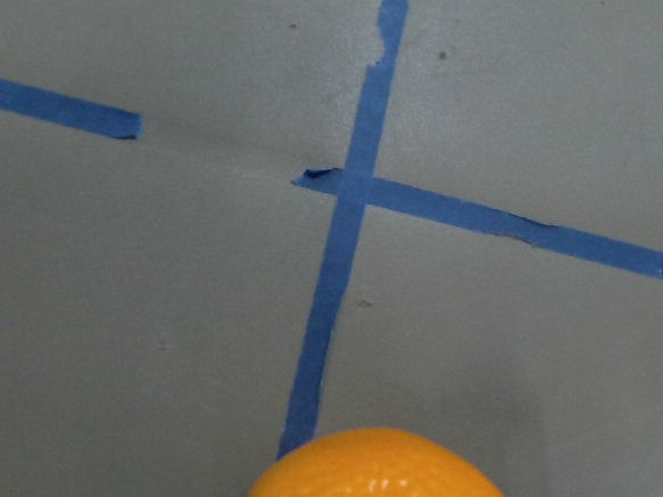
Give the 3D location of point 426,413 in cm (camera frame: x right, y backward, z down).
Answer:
(3.0, -16.5, 5.1)

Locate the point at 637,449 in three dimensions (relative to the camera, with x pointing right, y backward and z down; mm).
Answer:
(99, -172, 65)

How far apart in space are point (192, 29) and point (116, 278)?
0.291ft

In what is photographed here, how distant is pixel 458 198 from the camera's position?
0.595 ft

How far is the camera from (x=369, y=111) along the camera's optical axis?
0.184m

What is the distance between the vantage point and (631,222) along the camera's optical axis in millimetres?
189

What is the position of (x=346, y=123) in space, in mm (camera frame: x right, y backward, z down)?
(5, -182, -43)

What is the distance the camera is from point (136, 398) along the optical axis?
15.4cm

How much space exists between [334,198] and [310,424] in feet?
0.236

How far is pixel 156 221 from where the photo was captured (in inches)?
6.51

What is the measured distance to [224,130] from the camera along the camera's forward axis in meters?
0.175

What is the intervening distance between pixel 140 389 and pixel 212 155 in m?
0.075

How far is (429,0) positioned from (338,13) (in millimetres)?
35

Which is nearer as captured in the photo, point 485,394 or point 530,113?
point 485,394

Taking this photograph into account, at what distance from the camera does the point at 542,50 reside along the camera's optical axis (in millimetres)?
199

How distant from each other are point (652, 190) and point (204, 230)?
0.160 meters

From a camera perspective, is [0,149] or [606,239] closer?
[0,149]

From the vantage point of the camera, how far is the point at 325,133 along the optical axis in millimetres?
180

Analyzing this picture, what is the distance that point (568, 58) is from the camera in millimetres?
200

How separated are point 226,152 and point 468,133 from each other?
0.277ft
